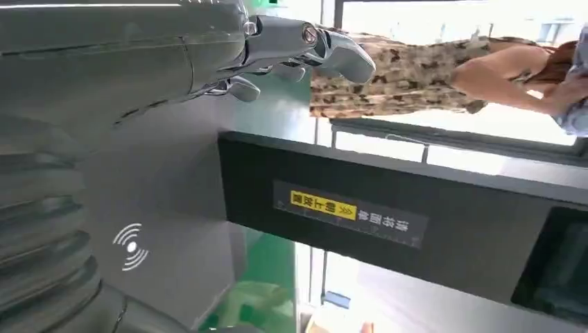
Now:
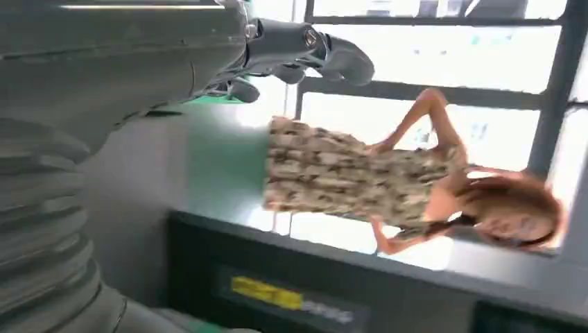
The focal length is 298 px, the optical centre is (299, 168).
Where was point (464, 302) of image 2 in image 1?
[540, 209]
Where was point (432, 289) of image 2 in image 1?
[499, 196]
